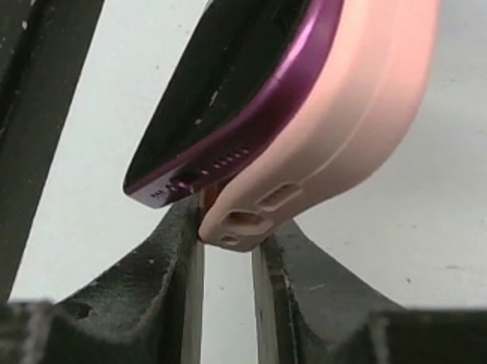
The horizontal offset in the image from the tool tip to the pink phone case seen at (358, 110) is 16 mm right.
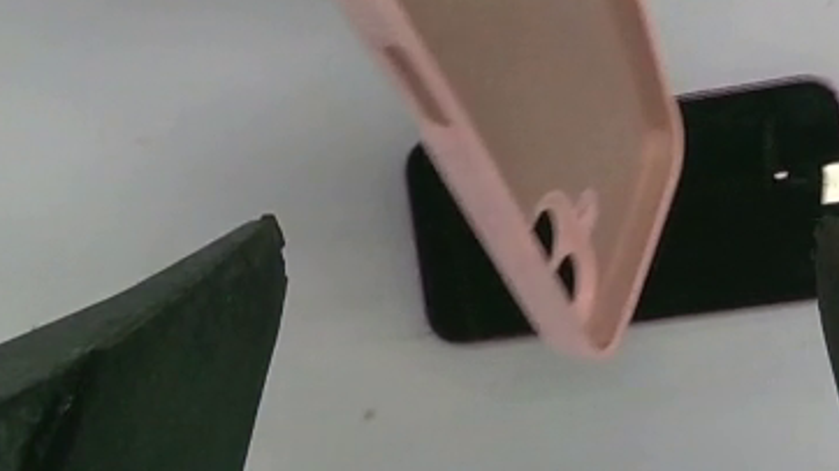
The horizontal offset in the image from the tool tip to the pink phone case seen at (515, 35) is 6 mm left.
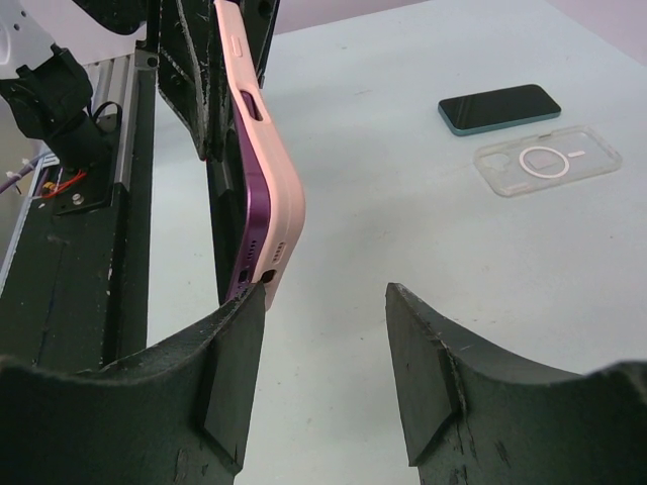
The horizontal offset in the image from the tool tip to the pink phone case seen at (281, 177) is 14 mm left.
